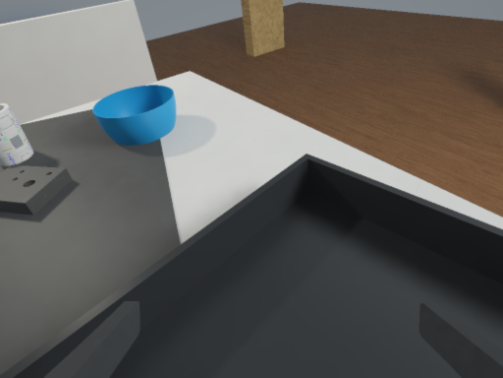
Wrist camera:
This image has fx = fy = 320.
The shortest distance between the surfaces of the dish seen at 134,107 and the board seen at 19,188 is 0.07 m.
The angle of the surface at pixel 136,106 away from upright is 15°.
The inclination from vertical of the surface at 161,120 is 10°.
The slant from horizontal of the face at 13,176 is 0°.
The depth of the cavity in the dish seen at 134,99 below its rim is 0.04 m.
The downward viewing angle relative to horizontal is 38°.
